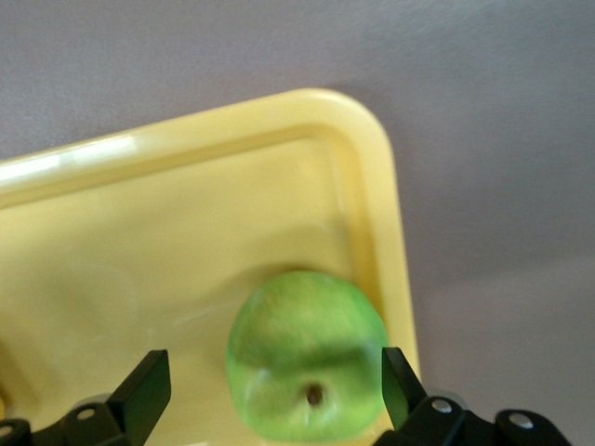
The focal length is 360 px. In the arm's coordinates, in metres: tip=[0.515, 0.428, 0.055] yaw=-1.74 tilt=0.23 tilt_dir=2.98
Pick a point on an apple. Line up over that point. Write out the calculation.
Apple: at (307, 341)
Where the gripper would land: (276, 355)
Offset right in the image: about 0.014 m
Offset up in the image: about 0.013 m
Image right, in the arm's axes = (cos(yaw), sin(yaw)) = (cos(-1.74), sin(-1.74)) = (-0.168, -0.986)
Image up, in the arm's axes = (-sin(yaw), cos(yaw)) = (0.986, -0.168)
Move = offset right * image right + offset up * image up = 0.014 * (-0.168, -0.986) + 0.013 * (0.986, -0.168) = (0.010, -0.016) m
Goal = tip + move = (0.515, 0.428) + (0.010, -0.016) = (0.525, 0.412) m
Distance to move = sqrt(0.010^2 + (-0.016)^2) = 0.019 m
Already lined up (within 0.02 m)? 0.019 < 0.02, so yes
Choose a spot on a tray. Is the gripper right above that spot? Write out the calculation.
Tray: at (141, 232)
Where the gripper would land: (276, 355)
Offset right in the image: about -0.073 m
Offset up in the image: about 0.042 m
Image right, in the arm's axes = (cos(yaw), sin(yaw)) = (cos(-1.74), sin(-1.74)) = (-0.168, -0.986)
Image up, in the arm's axes = (-sin(yaw), cos(yaw)) = (0.986, -0.168)
Move = offset right * image right + offset up * image up = -0.073 * (-0.168, -0.986) + 0.042 * (0.986, -0.168) = (0.054, 0.065) m
Goal = tip + move = (0.515, 0.428) + (0.054, 0.065) = (0.569, 0.493) m
Distance to move = sqrt(0.054^2 + 0.065^2) = 0.085 m
Lined up (within 0.02 m)? 0.085 >= 0.02, so no
